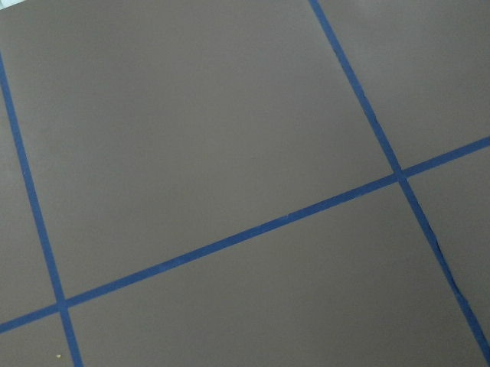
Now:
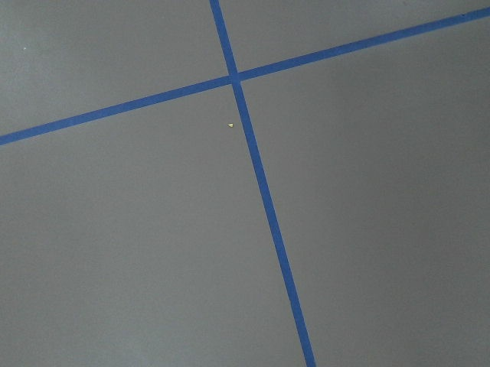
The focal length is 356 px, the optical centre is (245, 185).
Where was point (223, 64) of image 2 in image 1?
[50, 292]
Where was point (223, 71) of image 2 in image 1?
[49, 300]
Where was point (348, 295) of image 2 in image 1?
out of view
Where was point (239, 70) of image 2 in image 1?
[66, 297]
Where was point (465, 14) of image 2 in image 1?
[284, 215]
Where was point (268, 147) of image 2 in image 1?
out of view
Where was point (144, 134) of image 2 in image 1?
out of view
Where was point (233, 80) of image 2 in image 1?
[60, 308]
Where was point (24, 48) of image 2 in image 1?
out of view
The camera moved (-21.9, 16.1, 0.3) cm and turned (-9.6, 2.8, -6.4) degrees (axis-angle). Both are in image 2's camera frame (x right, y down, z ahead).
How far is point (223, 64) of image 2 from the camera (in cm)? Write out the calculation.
Same point in image 1: (50, 292)
Lens distortion: small
Corrected for the turn = (50, 292) rotated by (9.6, -2.8, 6.4) degrees = (26, 209)
Shift in x = 26 − 223 = -197 px
Pixels from centre = 26 − 245 = -219 px
Depth = (focal length × move right − pixels from centre × move ahead) / shift = (356 × (-21.9) − (-219) × 0.3) / (-197) = (-7796.4 − (-65.7)) / (-197) = -7730.7 / (-197) = 39.2 cm
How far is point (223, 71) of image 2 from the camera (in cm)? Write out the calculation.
Same point in image 1: (49, 300)
Lens distortion: small
Corrected for the turn = (49, 300) rotated by (9.6, -2.8, 6.4) degrees = (25, 216)
Shift in x = 25 − 223 = -198 px
Pixels from centre = 25 − 245 = -220 px
Depth = (focal length × move right − pixels from centre × move ahead) / shift = (356 × (-21.9) − (-220) × 0.3) / (-198) = (-7796.4 − (-66)) / (-198) = -7730.4 / (-198) = 39.0 cm
